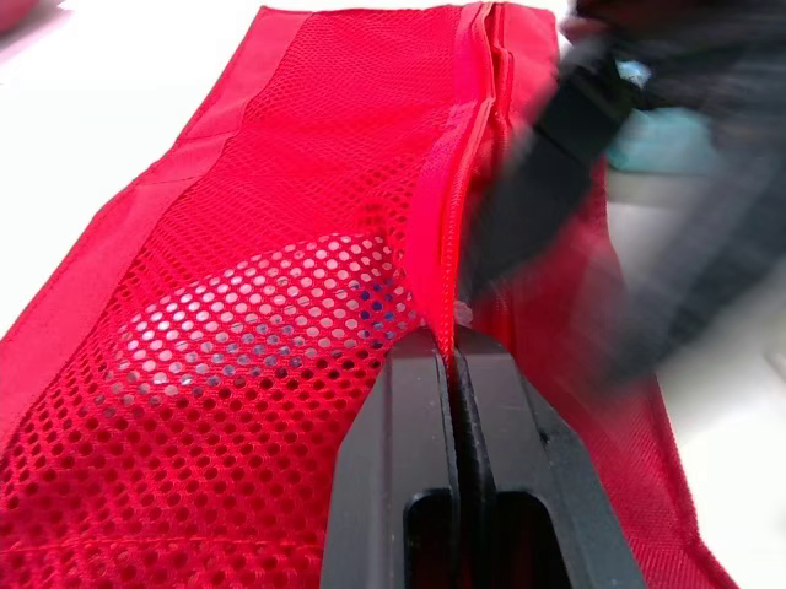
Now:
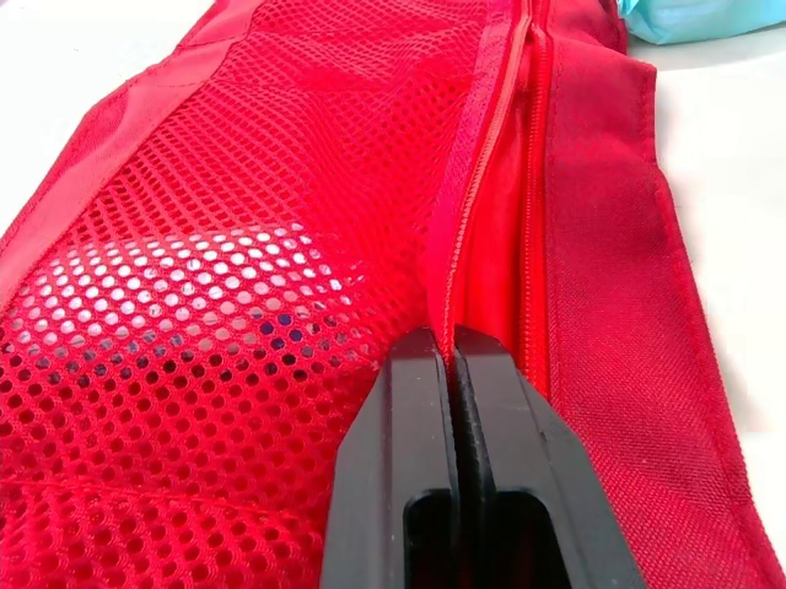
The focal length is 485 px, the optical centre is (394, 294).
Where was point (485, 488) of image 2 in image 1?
on the gripper
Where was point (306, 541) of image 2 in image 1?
on the gripper
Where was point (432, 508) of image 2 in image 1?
on the gripper
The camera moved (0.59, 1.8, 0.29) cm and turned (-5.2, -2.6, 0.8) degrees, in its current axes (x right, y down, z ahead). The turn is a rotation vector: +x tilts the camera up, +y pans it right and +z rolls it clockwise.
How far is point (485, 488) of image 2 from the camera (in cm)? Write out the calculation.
In image 1: it moves with the camera, so can't triangulate
Depth by eye: about 5.9 cm
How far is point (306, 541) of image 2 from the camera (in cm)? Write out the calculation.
In image 1: it moves with the camera, so can't triangulate
Depth by eye: about 8.0 cm
